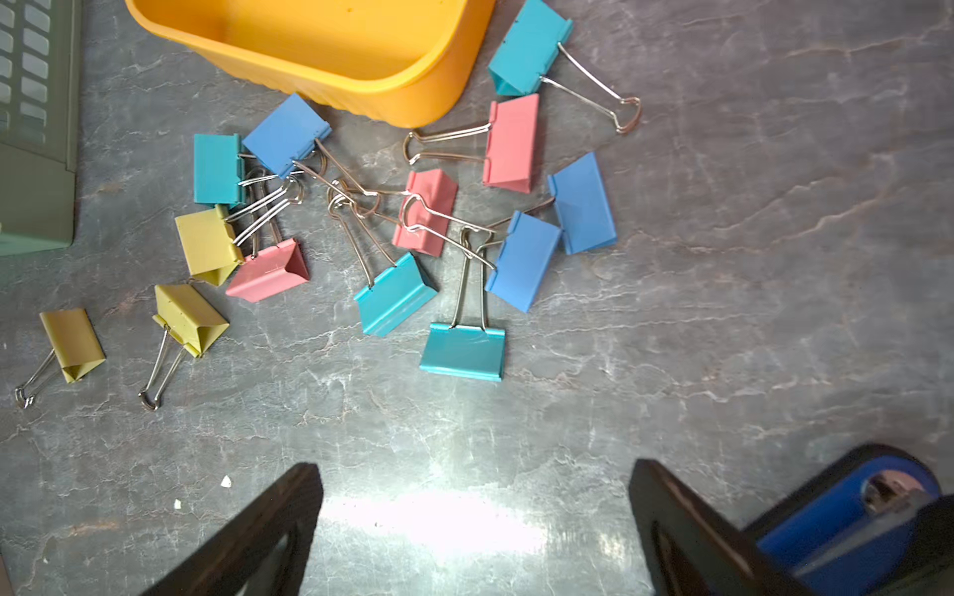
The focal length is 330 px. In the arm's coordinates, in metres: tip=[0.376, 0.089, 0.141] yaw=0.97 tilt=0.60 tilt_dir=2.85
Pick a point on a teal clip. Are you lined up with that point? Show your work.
Teal clip: pixel (462, 350)
Going straight down, the gripper lands at: (513, 398)
Gap right in the image ≈ -0.031 m
Gap up in the image ≈ 0.030 m
Image right, in the arm's axes = (cos(yaw), sin(yaw)) = (cos(0.97), sin(0.97)) = (0.565, 0.825)
Image up, in the arm's axes = (-sin(yaw), cos(yaw)) = (-0.825, 0.565)
Move = gap right × image right + gap up × image up = -0.031 × (0.565, 0.825) + 0.030 × (-0.825, 0.565) = (-0.042, -0.009) m
Target = tip + move = (0.376, 0.089) + (-0.042, -0.009) = (0.334, 0.080) m
Distance to move = √((-0.042)² + (-0.009)²) = 0.043 m
Lined up (within 0.02 m)? 0.043 ≥ 0.02, so no
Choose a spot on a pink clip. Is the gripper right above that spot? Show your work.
Pink clip: pixel (270, 274)
Going straight down, the gripper lands at: (513, 398)
Gap right in the image ≈ -0.170 m
Gap up in the image ≈ 0.079 m
Image right, in the arm's axes = (cos(yaw), sin(yaw)) = (cos(0.97), sin(0.97)) = (0.565, 0.825)
Image up, in the arm's axes = (-sin(yaw), cos(yaw)) = (-0.825, 0.565)
Move = gap right × image right + gap up × image up = -0.170 × (0.565, 0.825) + 0.079 × (-0.825, 0.565) = (-0.161, -0.096) m
Target = tip + move = (0.376, 0.089) + (-0.161, -0.096) = (0.215, -0.007) m
Distance to move = √((-0.161)² + (-0.096)²) = 0.187 m
Lined up (within 0.02 m)? 0.187 ≥ 0.02, so no
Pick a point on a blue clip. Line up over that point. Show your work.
Blue clip: pixel (279, 141)
Going straight down, the gripper lands at: (513, 398)
Gap right in the image ≈ -0.166 m
Gap up in the image ≈ 0.170 m
Image right, in the arm's axes = (cos(yaw), sin(yaw)) = (cos(0.97), sin(0.97)) = (0.565, 0.825)
Image up, in the arm's axes = (-sin(yaw), cos(yaw)) = (-0.825, 0.565)
Move = gap right × image right + gap up × image up = -0.166 × (0.565, 0.825) + 0.170 × (-0.825, 0.565) = (-0.234, -0.041) m
Target = tip + move = (0.376, 0.089) + (-0.234, -0.041) = (0.142, 0.048) m
Distance to move = √((-0.234)² + (-0.041)²) = 0.238 m
Lined up already (within 0.02 m)? 0.238 ≥ 0.02, so no
